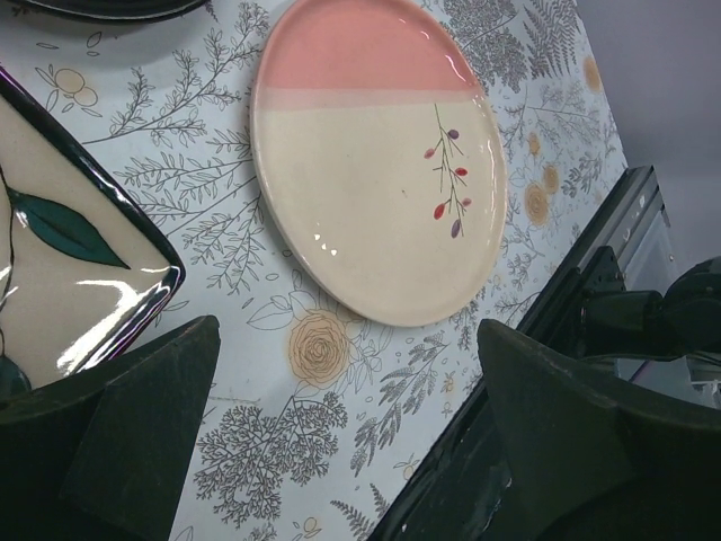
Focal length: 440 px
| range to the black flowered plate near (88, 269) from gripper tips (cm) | 8.8 |
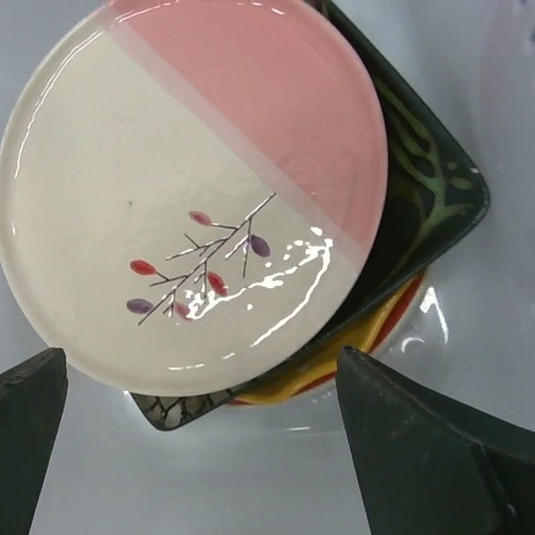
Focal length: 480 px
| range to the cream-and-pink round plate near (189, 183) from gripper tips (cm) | 11.6 |
